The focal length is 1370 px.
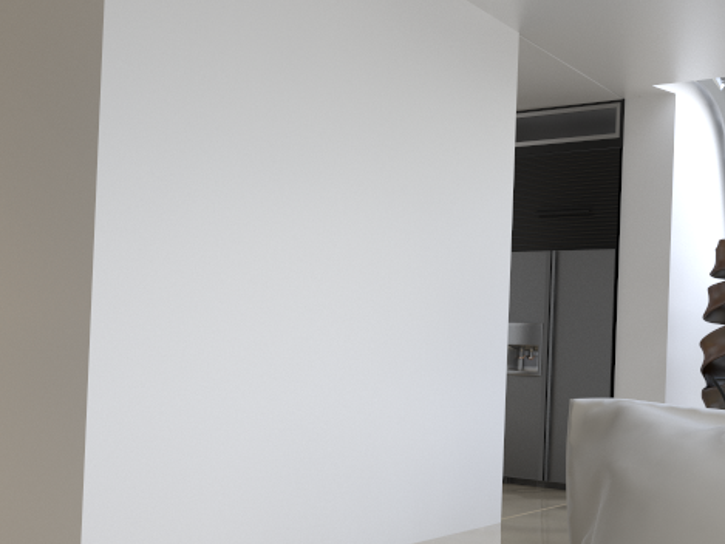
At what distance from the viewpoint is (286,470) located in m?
5.86

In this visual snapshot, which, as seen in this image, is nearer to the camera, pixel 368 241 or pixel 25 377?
pixel 25 377

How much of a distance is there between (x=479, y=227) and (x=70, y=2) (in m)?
3.38

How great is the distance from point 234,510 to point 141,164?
1.48m

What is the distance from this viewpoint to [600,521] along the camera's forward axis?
1223mm

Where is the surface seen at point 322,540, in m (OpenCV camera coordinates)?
(-0.18, 1.21, 6.14)

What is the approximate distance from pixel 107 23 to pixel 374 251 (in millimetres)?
2151

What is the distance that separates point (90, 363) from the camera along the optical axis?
4710 millimetres

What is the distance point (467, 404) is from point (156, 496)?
2.86 m

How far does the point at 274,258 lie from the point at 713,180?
17.6ft

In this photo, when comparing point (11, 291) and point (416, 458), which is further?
point (416, 458)

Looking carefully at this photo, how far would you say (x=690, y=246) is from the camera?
32.6 feet

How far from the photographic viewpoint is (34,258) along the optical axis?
4.85 metres

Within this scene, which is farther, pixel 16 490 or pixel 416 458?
pixel 416 458

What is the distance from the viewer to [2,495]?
4.84m

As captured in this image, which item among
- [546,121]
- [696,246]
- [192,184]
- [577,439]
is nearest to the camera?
[577,439]

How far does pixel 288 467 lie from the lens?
19.3 ft

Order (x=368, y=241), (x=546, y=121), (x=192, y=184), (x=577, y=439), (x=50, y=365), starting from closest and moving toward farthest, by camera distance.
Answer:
(x=577, y=439)
(x=50, y=365)
(x=192, y=184)
(x=368, y=241)
(x=546, y=121)

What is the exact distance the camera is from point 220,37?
5407mm

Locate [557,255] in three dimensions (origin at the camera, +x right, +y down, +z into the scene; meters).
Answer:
(1.47, -0.12, 10.36)

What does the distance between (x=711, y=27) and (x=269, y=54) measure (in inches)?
127

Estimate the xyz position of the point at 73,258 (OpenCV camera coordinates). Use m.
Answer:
(-1.00, -0.04, 4.77)

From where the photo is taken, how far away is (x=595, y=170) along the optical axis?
10.2 m
